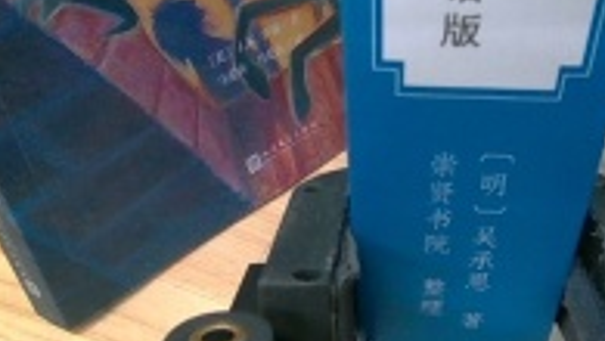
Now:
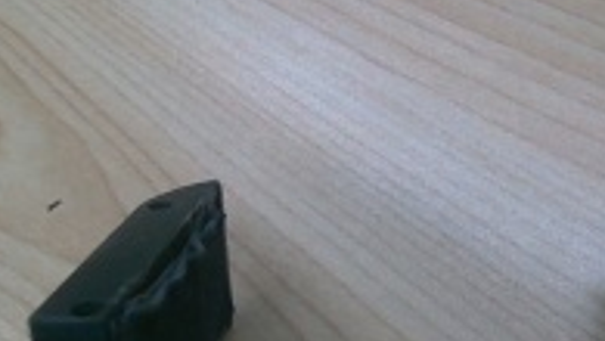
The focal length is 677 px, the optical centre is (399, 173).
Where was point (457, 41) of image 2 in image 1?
out of view
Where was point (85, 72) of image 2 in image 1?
out of view
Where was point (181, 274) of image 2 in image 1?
on the gripper
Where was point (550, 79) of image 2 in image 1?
out of view
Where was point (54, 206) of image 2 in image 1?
out of view
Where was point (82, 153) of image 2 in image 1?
out of view
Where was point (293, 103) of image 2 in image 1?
out of view
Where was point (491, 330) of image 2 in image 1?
out of view
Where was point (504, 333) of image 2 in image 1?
out of view
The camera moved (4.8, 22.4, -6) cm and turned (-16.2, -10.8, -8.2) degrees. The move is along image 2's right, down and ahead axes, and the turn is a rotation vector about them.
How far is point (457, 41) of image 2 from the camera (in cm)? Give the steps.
In image 1: out of view, so can't triangulate
Depth by eye ≈ 13.3 cm
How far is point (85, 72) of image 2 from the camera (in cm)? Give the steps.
In image 1: out of view, so can't triangulate
Depth by eye ≈ 12.8 cm
